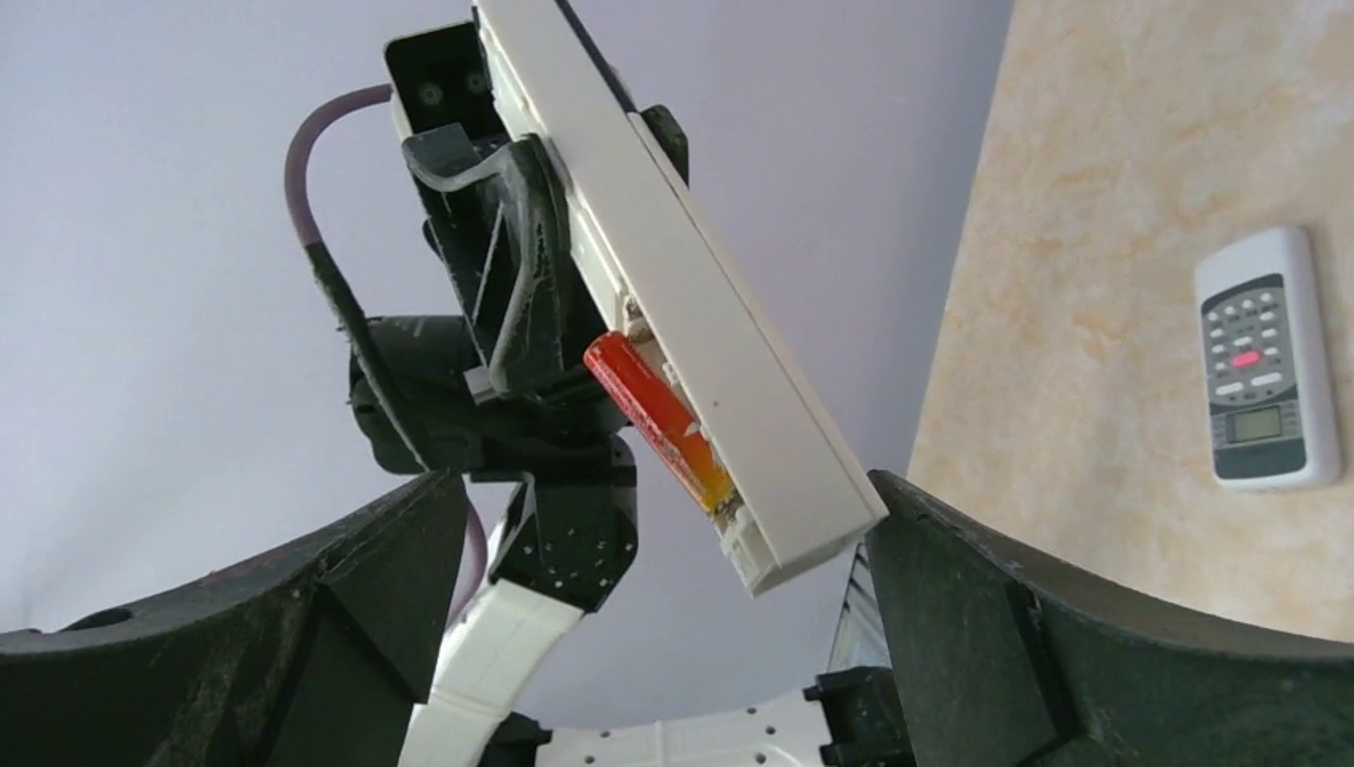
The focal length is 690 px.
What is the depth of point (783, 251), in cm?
71.2
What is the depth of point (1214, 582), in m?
0.367
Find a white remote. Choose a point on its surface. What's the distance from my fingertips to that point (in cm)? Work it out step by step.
Where the fingertips would meet: at (658, 483), depth ≈ 14.9 cm
White remote: at (1271, 406), depth ≈ 33.5 cm
Ahead = object depth - fingertip depth = 33.5 - 14.9 = 18.6 cm
Right of the fingertips ≈ 29.6 cm
Down from the fingertips ≈ -1.1 cm
Total distance = √(ahead² + right² + down²) = √(18.6² + 29.6² + (-1.1)²) = 35.0 cm
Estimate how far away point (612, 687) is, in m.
0.761
